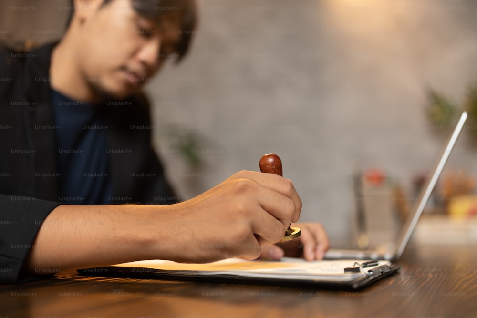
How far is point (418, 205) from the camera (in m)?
0.809
